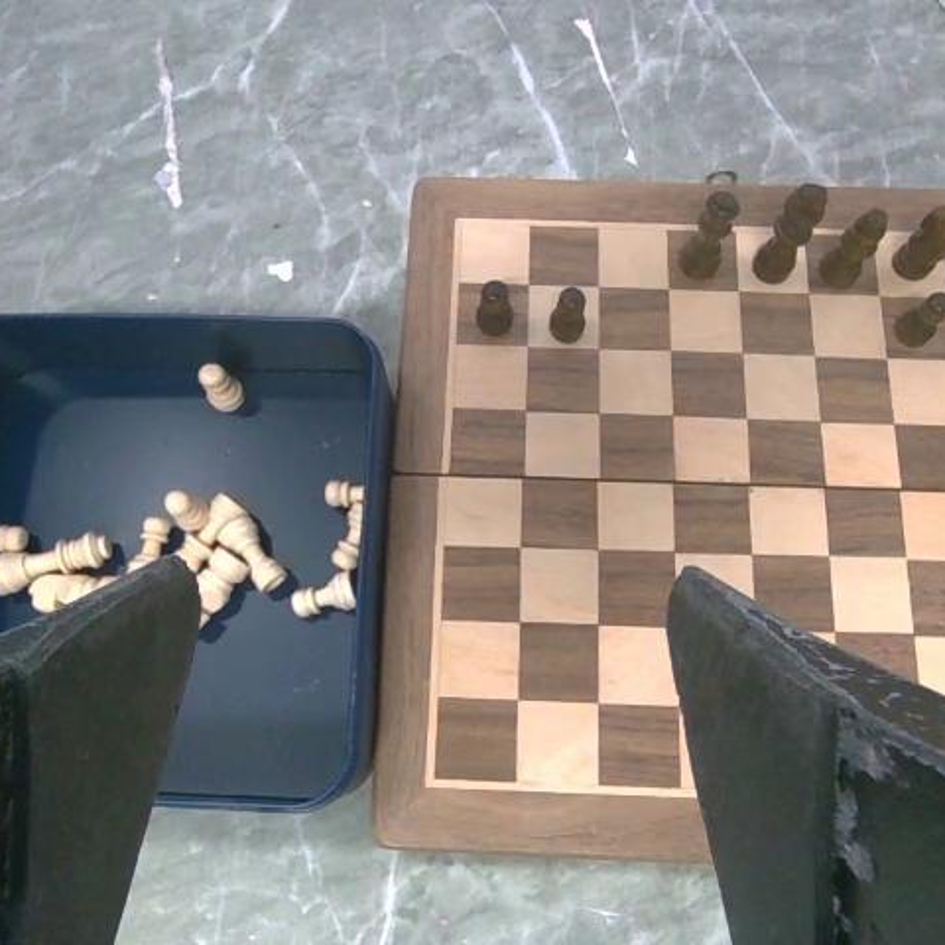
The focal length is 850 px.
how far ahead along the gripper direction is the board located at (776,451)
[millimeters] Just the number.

150

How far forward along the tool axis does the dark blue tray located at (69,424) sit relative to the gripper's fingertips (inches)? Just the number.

7.1

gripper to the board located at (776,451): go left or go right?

right

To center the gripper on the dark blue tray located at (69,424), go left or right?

left

